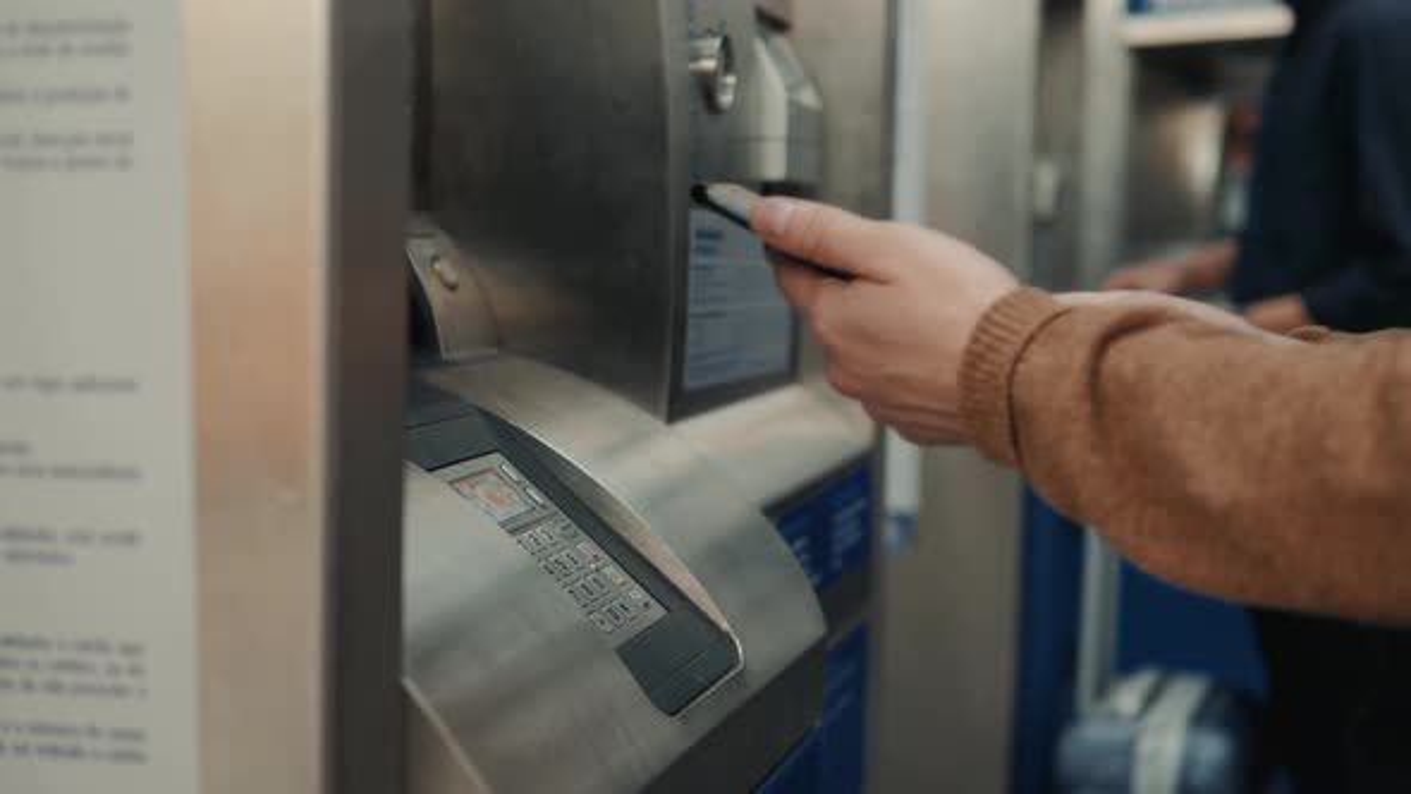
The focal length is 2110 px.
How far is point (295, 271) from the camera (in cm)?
81.3
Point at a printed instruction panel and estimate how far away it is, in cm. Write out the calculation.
Location: (733, 309)
Opposite edges: (718, 216), (742, 379)
Apparent span = √((742 - 718)² + (379 - 216)²) = 165 px
True span ≈ 10.8 cm
Depth = focal length · true span / apparent span = 2110 · 10.8 / 165 = 138.1 cm
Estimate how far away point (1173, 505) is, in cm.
98.5
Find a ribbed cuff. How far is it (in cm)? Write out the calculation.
Location: (1000, 369)
Opposite edges: (981, 450), (1019, 290)
Apparent span = √((1019 - 981)² + (450 - 290)²) = 164 px
True span ≈ 8.0 cm
Depth = focal length · true span / apparent span = 2110 · 8.0 / 164 = 102.9 cm
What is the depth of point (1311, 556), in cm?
96.7
